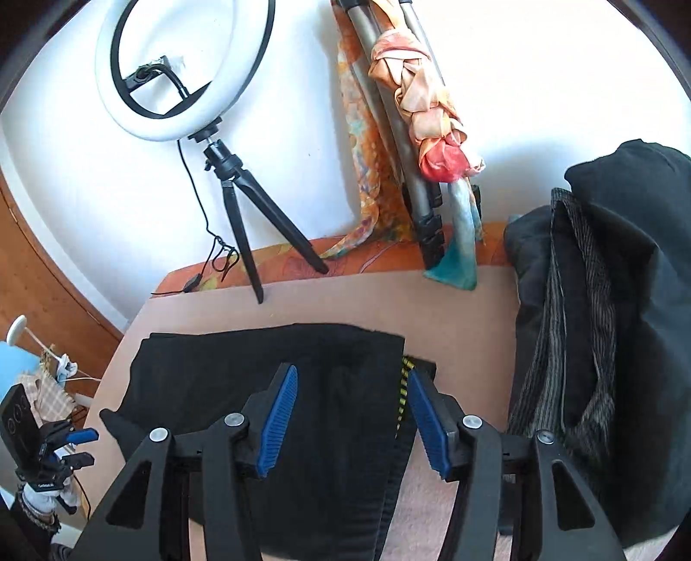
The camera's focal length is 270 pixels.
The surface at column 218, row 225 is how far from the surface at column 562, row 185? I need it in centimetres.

roughly 54.5 cm

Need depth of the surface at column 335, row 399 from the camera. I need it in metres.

Depth: 0.199 m.

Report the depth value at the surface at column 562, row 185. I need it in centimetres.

About 22.2 cm.

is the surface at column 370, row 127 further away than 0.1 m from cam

Yes.

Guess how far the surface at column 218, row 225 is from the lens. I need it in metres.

That's 0.445 m.

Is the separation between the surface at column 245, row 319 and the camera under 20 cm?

No.

